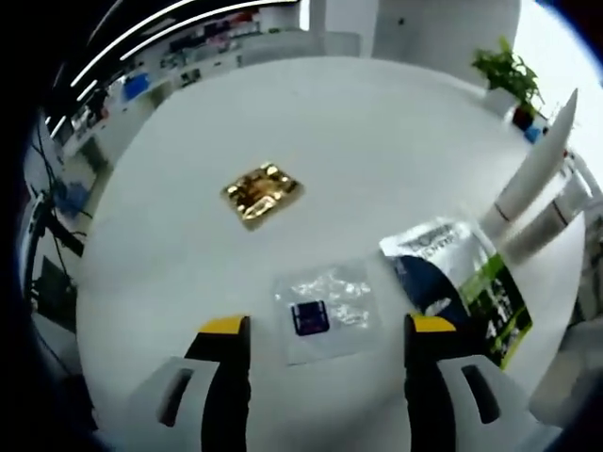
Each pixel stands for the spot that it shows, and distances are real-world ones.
**How far is point (x=267, y=102) from point (x=230, y=207)? Tell me briefly.**
Roughly 25.9 cm.

**Based on this photo, what's the distance between point (x=216, y=159) and point (x=352, y=364)? Answer in a sentence.**
That's roughly 25.5 cm.

**Which one's nearer, point (x=194, y=246) or point (x=352, y=364)? Tell me briefly.**
Closer: point (x=352, y=364)

**If I'm looking through this camera, how far away is point (x=445, y=122)? Tell me briefly.**
Roughly 29.5 cm.

**Find the distance between point (x=226, y=324) and point (x=445, y=122). Answer in a sentence.**
I get 44.4 cm.

**Depth reading at point (x=226, y=324)? Tell me briefly.**
8.9 cm from the camera.

